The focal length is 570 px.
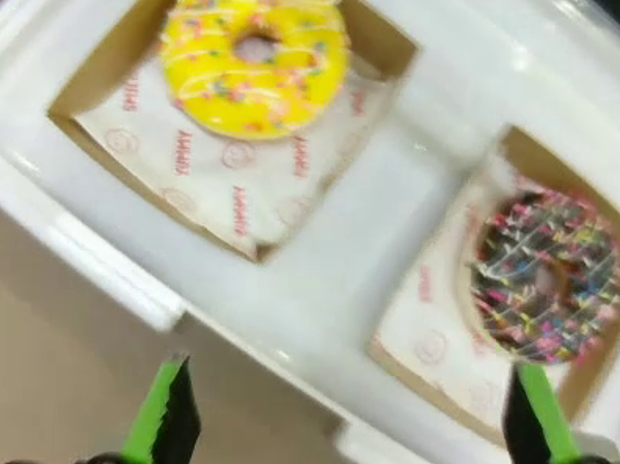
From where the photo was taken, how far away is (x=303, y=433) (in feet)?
0.940

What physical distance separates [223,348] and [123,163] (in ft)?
0.344

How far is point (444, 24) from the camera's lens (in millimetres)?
316

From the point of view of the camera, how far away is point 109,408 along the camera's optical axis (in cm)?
27.1

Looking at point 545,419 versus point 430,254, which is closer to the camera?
point 545,419

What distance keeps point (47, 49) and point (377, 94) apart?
17.5 centimetres

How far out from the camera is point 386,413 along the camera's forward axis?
0.925 ft

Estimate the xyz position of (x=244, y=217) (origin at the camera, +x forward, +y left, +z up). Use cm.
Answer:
(27.4, 3.2, 0.7)

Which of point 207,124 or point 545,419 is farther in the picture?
point 207,124

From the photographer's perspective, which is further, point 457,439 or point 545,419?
point 457,439

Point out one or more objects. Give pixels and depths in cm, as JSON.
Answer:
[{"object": "card boat", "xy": [124, 52], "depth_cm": 26.9}]

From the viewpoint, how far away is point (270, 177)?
280mm

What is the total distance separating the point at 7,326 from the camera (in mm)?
266

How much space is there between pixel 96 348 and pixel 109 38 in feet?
0.509

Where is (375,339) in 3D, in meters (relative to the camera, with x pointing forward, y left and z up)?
(0.277, -0.032, -0.053)

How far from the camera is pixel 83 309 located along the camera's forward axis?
0.900 feet

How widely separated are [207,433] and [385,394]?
9.3 cm

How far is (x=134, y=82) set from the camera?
0.279 metres
